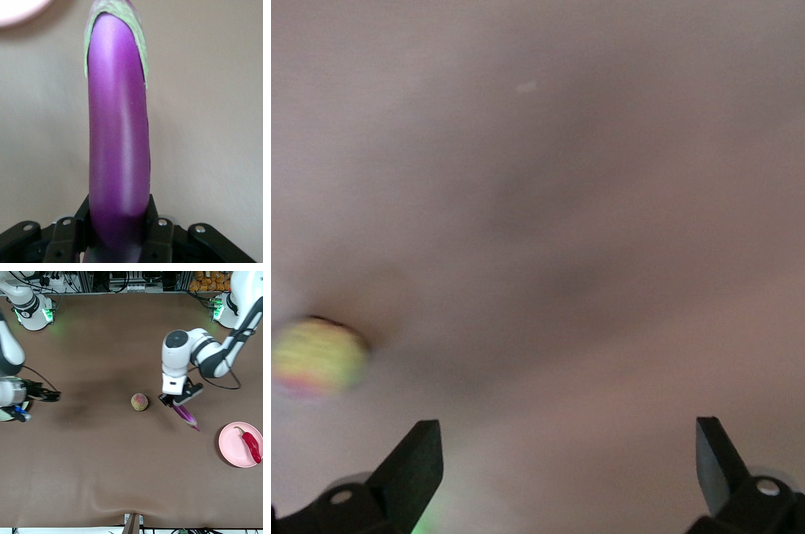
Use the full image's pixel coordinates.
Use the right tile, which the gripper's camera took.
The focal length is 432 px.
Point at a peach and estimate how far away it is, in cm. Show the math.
Position in the image: (315, 356)
Edge pixels: (300, 391), (332, 322)
Size in the image = √((332 - 300)² + (391 - 322)²) = 76 px
Actual size ≈ 7.0 cm
Depth = focal length · actual size / size in the image = 432 · 7.0 / 76 = 39.8 cm
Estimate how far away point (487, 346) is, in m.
0.424
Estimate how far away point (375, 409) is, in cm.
50.9
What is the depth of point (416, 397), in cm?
48.8
